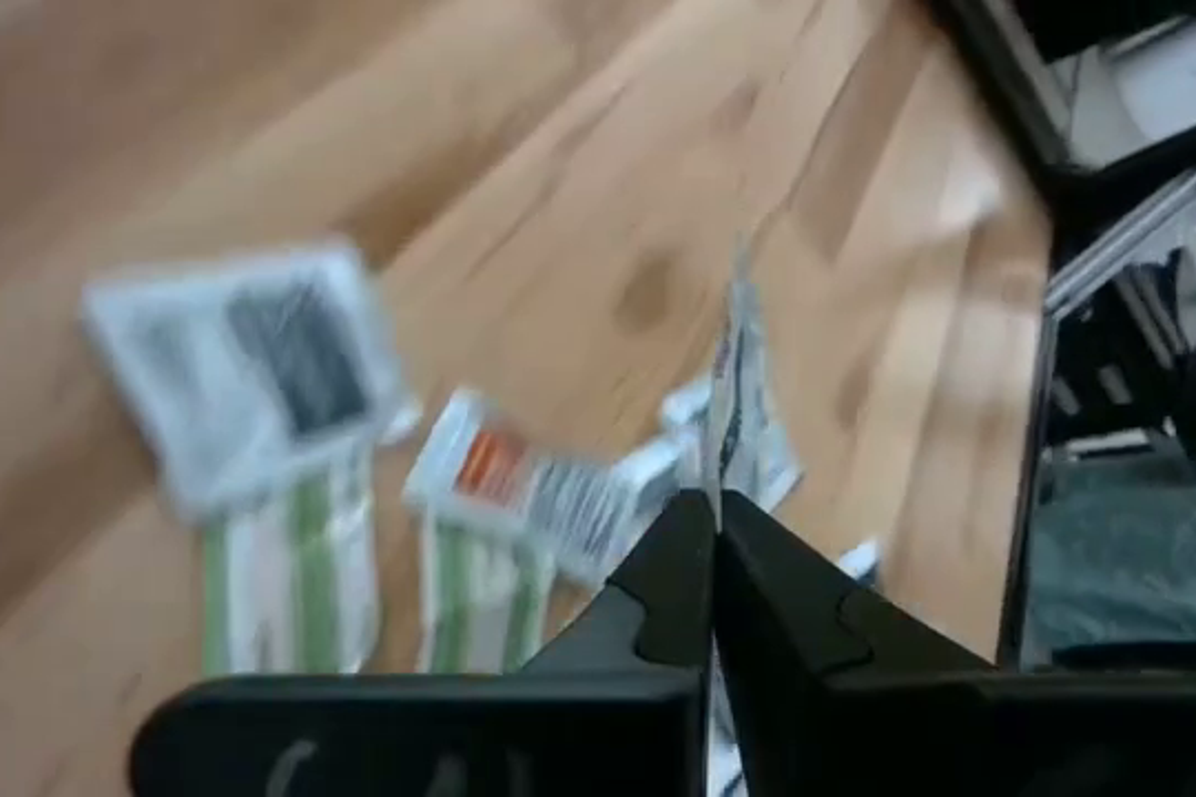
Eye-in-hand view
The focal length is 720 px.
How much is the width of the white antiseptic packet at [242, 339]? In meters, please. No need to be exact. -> 0.06m
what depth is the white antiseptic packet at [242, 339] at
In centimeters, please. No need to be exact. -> 16cm
